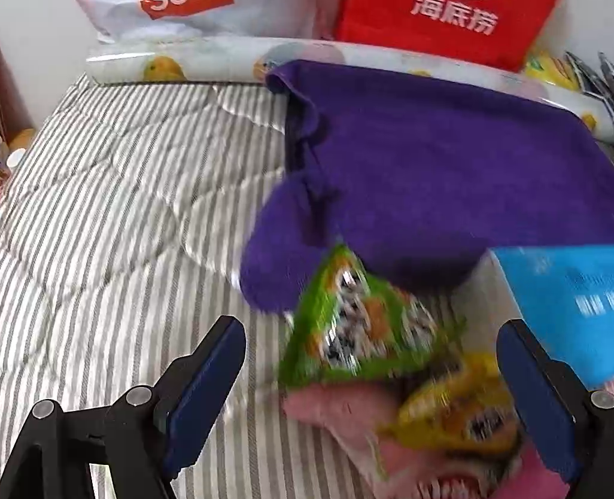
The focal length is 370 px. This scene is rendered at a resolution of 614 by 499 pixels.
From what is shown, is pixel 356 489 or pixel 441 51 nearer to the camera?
pixel 356 489

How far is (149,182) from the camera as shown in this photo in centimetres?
24.9

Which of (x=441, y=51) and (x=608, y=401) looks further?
(x=441, y=51)

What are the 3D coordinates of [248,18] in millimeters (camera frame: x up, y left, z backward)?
(209, 63, -290)

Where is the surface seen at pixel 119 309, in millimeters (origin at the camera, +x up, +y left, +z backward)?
(-35, 110, -193)

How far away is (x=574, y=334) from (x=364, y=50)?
0.960 feet

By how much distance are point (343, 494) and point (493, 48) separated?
43.9cm

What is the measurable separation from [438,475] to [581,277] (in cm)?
13.0

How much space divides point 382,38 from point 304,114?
166mm

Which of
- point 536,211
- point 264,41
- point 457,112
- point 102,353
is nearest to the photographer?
point 102,353

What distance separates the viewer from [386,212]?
24.6 centimetres

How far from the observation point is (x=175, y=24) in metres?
0.284

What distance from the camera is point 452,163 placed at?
287 millimetres

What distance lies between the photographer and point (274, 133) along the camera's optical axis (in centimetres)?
29.1

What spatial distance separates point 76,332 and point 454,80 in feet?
1.234

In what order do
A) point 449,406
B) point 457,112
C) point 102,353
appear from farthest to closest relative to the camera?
point 457,112 > point 102,353 > point 449,406

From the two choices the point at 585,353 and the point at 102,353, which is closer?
the point at 585,353

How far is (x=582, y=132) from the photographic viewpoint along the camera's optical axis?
31.9 centimetres

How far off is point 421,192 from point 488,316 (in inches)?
4.83

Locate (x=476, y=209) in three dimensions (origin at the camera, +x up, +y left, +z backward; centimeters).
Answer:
(3.0, -12.9, -26.0)

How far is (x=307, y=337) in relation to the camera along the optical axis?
15.8 cm

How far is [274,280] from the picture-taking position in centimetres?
19.0

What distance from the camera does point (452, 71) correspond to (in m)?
0.315
